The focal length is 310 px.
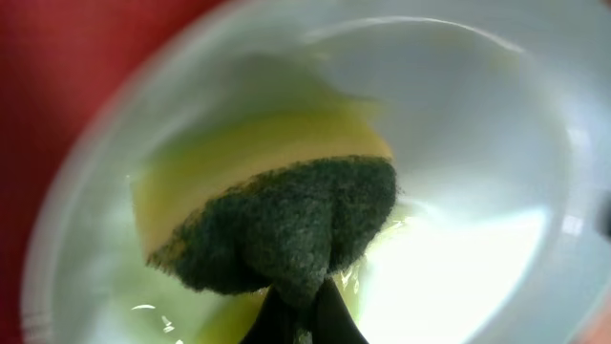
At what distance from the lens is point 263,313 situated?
65 mm

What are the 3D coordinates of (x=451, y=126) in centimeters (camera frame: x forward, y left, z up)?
(9.8, -4.6, 1.5)

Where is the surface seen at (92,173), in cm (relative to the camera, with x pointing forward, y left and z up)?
(7.7, 5.4, 0.0)

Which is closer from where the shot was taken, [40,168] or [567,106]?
[40,168]

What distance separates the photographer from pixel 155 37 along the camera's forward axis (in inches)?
2.75

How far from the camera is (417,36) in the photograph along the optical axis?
0.083m

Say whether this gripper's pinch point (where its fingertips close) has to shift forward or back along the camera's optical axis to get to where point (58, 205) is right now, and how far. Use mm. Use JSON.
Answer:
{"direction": "back", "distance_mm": 19}

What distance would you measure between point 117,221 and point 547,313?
17.4cm

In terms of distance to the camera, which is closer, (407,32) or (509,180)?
(407,32)

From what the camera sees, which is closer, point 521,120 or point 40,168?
point 40,168

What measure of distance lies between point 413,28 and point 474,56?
2.3cm

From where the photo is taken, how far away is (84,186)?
0.077 metres

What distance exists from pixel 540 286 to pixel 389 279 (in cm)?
7.3

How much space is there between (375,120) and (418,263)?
60 mm

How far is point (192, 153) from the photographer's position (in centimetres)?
8.5

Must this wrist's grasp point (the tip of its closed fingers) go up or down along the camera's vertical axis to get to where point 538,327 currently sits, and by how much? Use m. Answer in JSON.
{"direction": "down", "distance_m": 0.036}

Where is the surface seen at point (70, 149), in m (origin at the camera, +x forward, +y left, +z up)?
(0.073, 0.056, 0.005)

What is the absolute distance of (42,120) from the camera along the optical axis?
0.070 metres

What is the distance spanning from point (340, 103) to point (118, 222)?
0.228 ft

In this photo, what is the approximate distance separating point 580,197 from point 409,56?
9.5cm

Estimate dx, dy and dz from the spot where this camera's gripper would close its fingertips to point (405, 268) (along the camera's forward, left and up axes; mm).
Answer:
(21, -38, -2)

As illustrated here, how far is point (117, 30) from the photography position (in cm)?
6.9

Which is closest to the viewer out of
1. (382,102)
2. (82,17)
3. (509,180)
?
(82,17)

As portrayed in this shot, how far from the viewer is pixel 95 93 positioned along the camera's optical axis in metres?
0.071

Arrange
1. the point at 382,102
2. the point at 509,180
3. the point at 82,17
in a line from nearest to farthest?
the point at 82,17, the point at 382,102, the point at 509,180

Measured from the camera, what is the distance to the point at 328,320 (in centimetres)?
6.2

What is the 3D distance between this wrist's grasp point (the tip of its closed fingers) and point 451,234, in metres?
0.060
